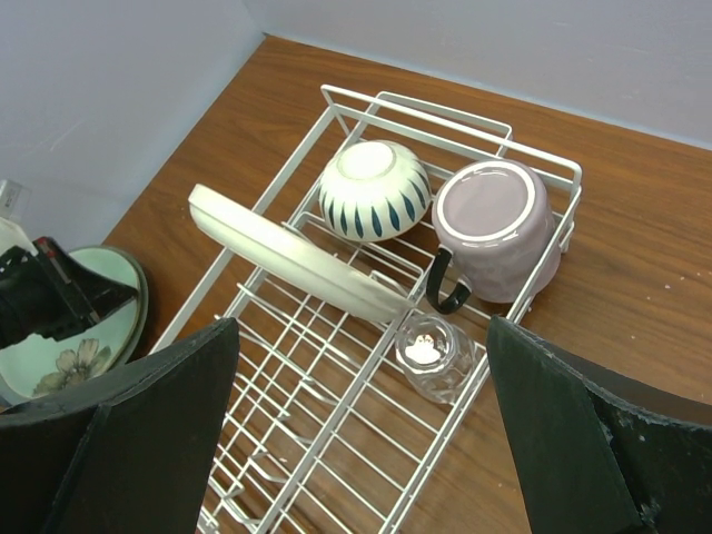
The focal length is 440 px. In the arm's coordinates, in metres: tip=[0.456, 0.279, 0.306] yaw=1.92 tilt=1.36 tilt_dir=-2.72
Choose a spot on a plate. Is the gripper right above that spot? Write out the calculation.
Plate: at (285, 255)
Spot straight below the gripper: (452, 414)
Gap right in the picture ≈ -0.070 m
Gap up in the picture ≈ 0.074 m
Picture right, in the arm's axes = (cos(yaw), sin(yaw)) = (cos(1.92), sin(1.92)) = (-0.342, 0.940)
Picture up, in the arm's axes = (-sin(yaw), cos(yaw)) = (-0.940, -0.342)
Move = gap right × picture right + gap up × picture up = -0.070 × (-0.342, 0.940) + 0.074 × (-0.940, -0.342) = (-0.046, -0.091) m
Target = tip + move = (0.456, 0.279) + (-0.046, -0.091) = (0.410, 0.188) m
Length of the move = √((-0.046)² + (-0.091)²) = 0.102 m
Lined up (within 0.02 m)? 0.102 ≥ 0.02, so no
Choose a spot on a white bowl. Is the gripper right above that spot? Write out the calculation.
White bowl: at (374, 195)
Spot straight below the gripper: (452, 414)
Gap right in the picture ≈ -0.050 m
Gap up in the picture ≈ 0.191 m
Picture right, in the arm's axes = (cos(yaw), sin(yaw)) = (cos(1.92), sin(1.92)) = (-0.342, 0.940)
Picture up, in the arm's axes = (-sin(yaw), cos(yaw)) = (-0.940, -0.342)
Move = gap right × picture right + gap up × picture up = -0.050 × (-0.342, 0.940) + 0.191 × (-0.940, -0.342) = (-0.162, -0.112) m
Target = tip + move = (0.456, 0.279) + (-0.162, -0.112) = (0.294, 0.167) m
Length of the move = √((-0.162)² + (-0.112)²) = 0.197 m
Lined up (within 0.02 m)? 0.197 ≥ 0.02, so no
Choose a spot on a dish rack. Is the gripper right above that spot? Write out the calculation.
Dish rack: at (329, 447)
Spot straight below the gripper: (452, 414)
Gap right in the picture ≈ -0.131 m
Gap up in the picture ≈ -0.010 m
Picture right, in the arm's axes = (cos(yaw), sin(yaw)) = (cos(1.92), sin(1.92)) = (-0.342, 0.940)
Picture up, in the arm's axes = (-sin(yaw), cos(yaw)) = (-0.940, -0.342)
Move = gap right × picture right + gap up × picture up = -0.131 × (-0.342, 0.940) + (-0.010) × (-0.940, -0.342) = (0.054, -0.120) m
Target = tip + move = (0.456, 0.279) + (0.054, -0.120) = (0.510, 0.159) m
Length of the move = √(0.054² + (-0.120)²) = 0.132 m
Lined up (within 0.02 m)? 0.132 ≥ 0.02, so no
